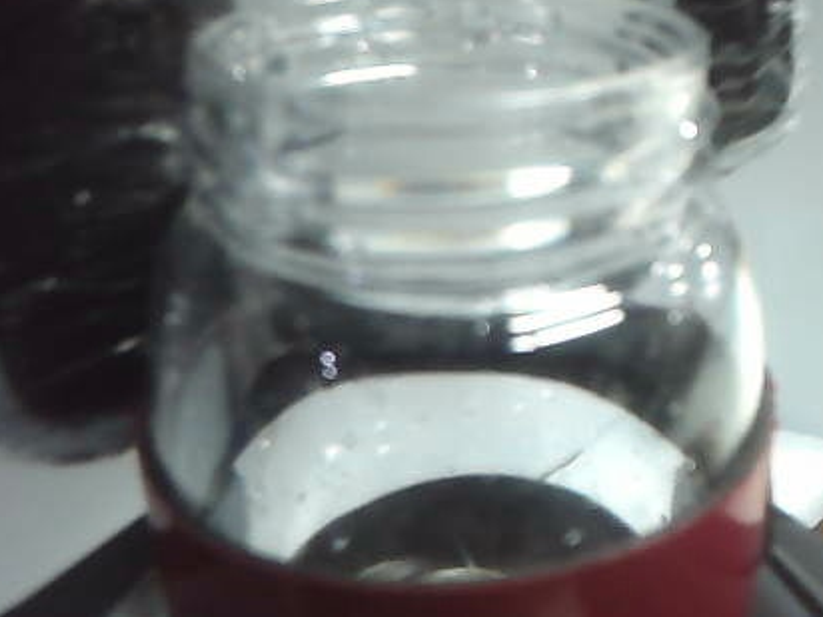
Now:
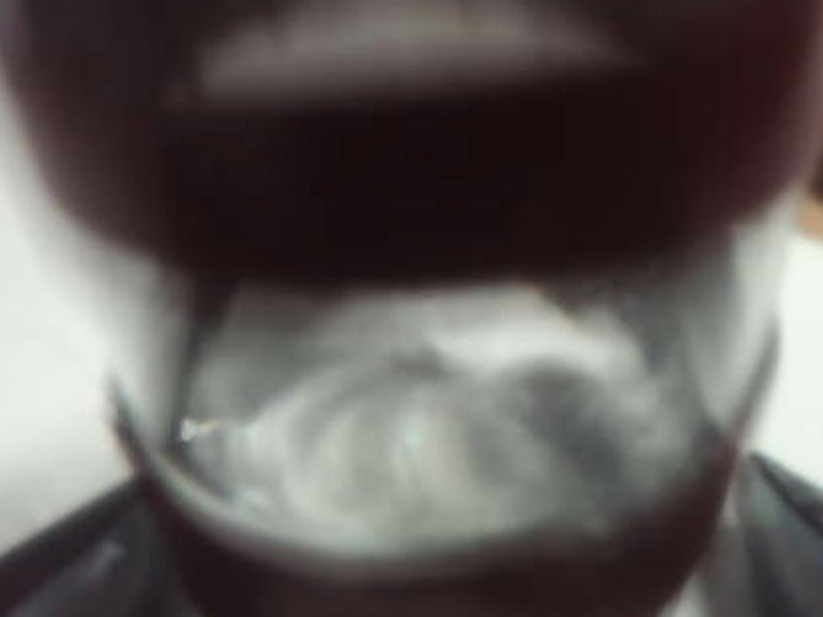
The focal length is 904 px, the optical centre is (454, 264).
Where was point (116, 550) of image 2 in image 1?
on the gripper
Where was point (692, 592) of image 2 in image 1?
out of view
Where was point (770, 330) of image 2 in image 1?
out of view
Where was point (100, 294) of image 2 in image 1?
out of view
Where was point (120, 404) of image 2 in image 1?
out of view
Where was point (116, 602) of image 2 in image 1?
on the gripper
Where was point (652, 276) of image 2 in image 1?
out of view
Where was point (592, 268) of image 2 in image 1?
out of view
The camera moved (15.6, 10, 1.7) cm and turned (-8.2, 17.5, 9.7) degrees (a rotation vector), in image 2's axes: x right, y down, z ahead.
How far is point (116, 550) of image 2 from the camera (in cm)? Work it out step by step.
In image 1: it moves with the camera, so can't triangulate
Depth ≈ 8.4 cm
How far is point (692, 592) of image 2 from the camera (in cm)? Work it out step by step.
In image 1: out of view, so can't triangulate
Depth ≈ 11.3 cm
